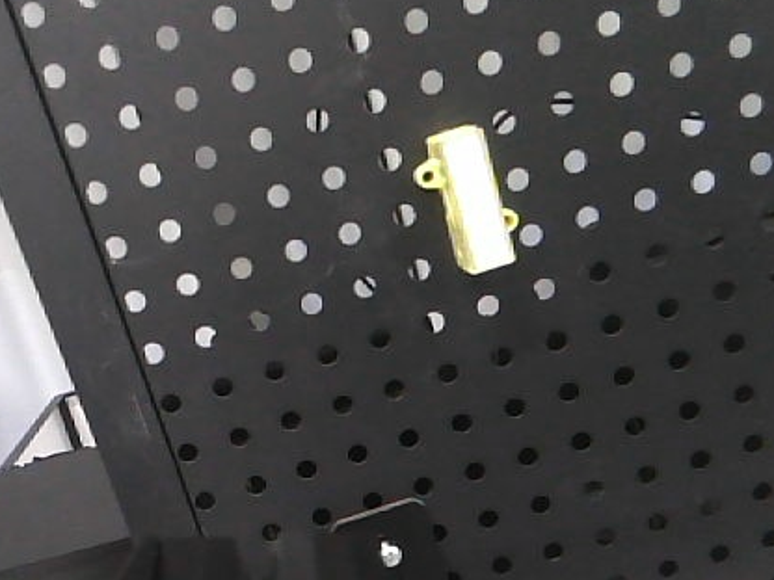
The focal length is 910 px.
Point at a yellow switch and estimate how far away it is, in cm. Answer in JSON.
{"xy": [473, 201], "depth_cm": 23.7}
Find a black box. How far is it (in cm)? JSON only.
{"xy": [45, 525], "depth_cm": 33.1}
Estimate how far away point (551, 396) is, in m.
0.27
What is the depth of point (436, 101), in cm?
24.4
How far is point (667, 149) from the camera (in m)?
0.25
